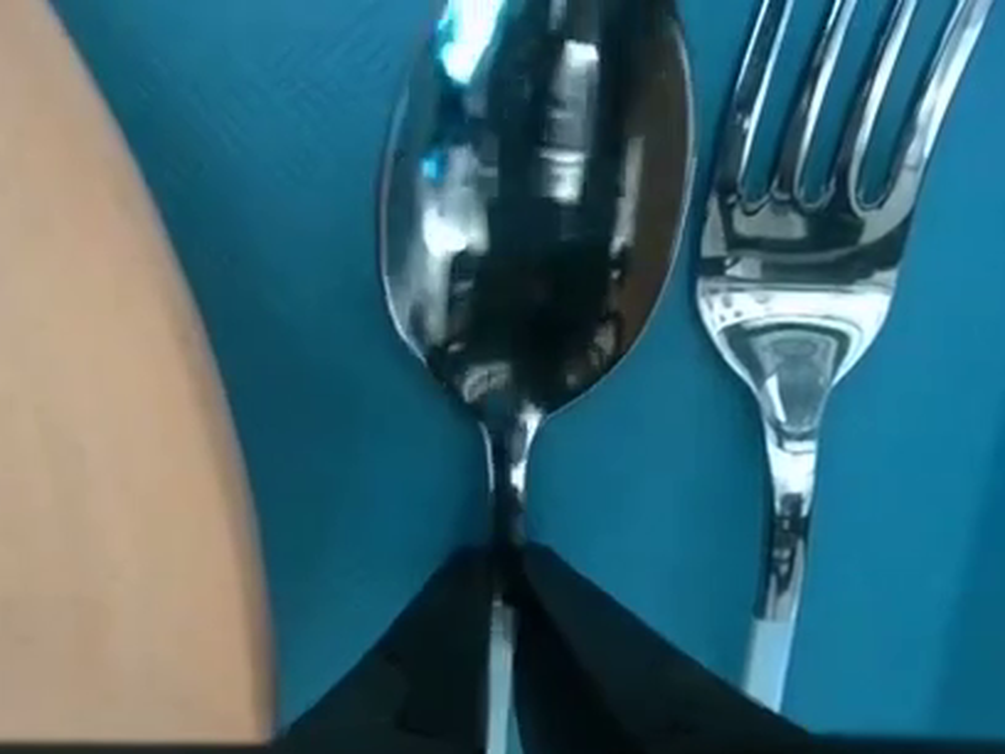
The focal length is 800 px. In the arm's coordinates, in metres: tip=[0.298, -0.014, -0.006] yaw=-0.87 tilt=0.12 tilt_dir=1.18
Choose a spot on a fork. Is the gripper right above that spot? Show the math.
Fork: pixel (799, 272)
Where the gripper would land: (492, 578)
Offset right in the image ≈ 0.037 m
Offset up in the image ≈ 0.042 m
Image right, in the arm's axes = (cos(yaw), sin(yaw)) = (cos(-0.87), sin(-0.87)) = (0.645, -0.764)
Image up, in the arm's axes = (-sin(yaw), cos(yaw)) = (0.764, 0.645)
Move = offset right * image right + offset up * image up = 0.037 * (0.645, -0.764) + 0.042 * (0.764, 0.645) = (0.056, -0.001) m
Goal = tip + move = (0.298, -0.014) + (0.056, -0.001) = (0.354, -0.015) m
Length of the move = sqrt(0.056^2 + (-0.001)^2) = 0.056 m
Lined up (within 0.02 m)? 0.056 >= 0.02, so no
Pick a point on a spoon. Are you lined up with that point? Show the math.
Spoon: pixel (533, 222)
Where the gripper would land: (492, 578)
Offset right in the image ≈ 0.004 m
Offset up in the image ≈ 0.048 m
Image right, in the arm's axes = (cos(yaw), sin(yaw)) = (cos(-0.87), sin(-0.87)) = (0.645, -0.764)
Image up, in the arm's axes = (-sin(yaw), cos(yaw)) = (0.764, 0.645)
Move = offset right * image right + offset up * image up = 0.004 * (0.645, -0.764) + 0.048 * (0.764, 0.645) = (0.039, 0.028) m
Goal = tip + move = (0.298, -0.014) + (0.039, 0.028) = (0.337, 0.014) m
Length of the move = sqrt(0.039^2 + 0.028^2) = 0.048 m
Lined up (within 0.02 m)? 0.048 >= 0.02, so no
